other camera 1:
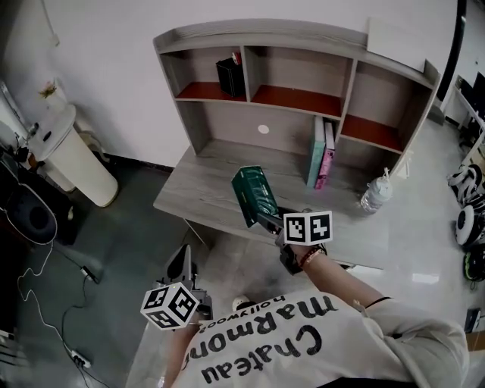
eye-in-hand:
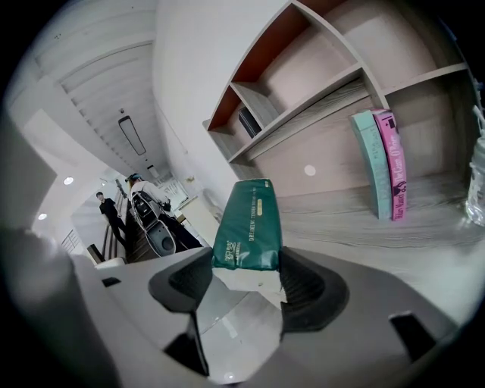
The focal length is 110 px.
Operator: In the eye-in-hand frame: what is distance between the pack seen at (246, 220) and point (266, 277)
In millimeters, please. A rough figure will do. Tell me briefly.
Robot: The distance is about 50 millimeters.
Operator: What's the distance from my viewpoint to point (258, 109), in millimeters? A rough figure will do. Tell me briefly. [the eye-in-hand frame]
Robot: About 333 millimeters from the camera.
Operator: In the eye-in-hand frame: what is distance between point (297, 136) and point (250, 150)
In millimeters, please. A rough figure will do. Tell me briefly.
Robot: The distance is about 271 millimeters.
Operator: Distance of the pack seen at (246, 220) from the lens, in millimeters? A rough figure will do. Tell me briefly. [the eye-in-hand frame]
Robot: Depth: 103 millimeters.
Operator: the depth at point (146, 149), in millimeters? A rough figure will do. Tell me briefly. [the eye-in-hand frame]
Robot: I'd say 2411 millimeters.
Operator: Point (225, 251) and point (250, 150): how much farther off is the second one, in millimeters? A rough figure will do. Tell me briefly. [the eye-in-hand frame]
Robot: About 525 millimeters further away.
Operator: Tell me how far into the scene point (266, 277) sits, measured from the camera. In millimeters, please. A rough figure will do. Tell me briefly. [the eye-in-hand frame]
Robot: The camera is 78 millimeters from point (266, 277).
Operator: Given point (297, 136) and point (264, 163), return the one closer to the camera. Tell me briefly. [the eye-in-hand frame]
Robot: It looks like point (297, 136) is nearer.
